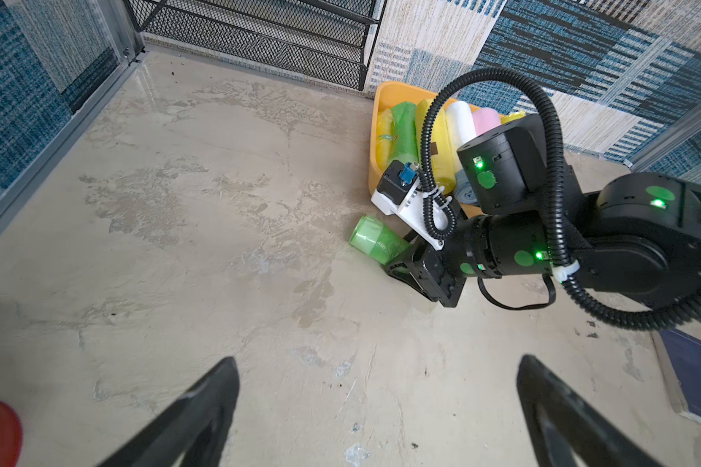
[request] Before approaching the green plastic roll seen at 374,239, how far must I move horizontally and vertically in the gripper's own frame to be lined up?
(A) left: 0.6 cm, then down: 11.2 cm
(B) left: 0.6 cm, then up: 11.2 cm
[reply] (A) left: 0.6 cm, then down: 11.2 cm
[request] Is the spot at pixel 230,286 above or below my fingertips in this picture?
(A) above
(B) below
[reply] (A) above
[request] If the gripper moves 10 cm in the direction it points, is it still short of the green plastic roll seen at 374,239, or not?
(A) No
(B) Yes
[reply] (B) Yes
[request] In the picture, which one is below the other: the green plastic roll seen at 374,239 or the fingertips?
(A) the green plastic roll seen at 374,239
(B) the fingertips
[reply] (B) the fingertips
